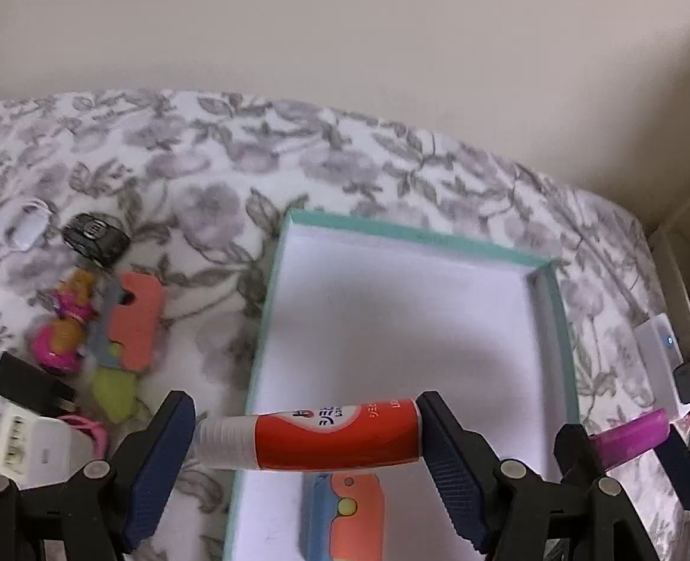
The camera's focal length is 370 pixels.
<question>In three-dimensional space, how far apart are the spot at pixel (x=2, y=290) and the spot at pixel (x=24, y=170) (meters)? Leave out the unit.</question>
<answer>0.178</answer>
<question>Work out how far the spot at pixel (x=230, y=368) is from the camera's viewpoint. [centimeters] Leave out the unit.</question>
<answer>22.5</answer>
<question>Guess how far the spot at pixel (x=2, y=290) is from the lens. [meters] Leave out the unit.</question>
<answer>0.214</answer>
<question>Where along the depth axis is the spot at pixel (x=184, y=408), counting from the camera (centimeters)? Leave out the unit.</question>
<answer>9.4</answer>
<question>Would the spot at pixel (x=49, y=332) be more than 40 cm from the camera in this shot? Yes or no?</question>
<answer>no</answer>
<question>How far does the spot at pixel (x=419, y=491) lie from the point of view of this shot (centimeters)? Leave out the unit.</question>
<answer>20.0</answer>
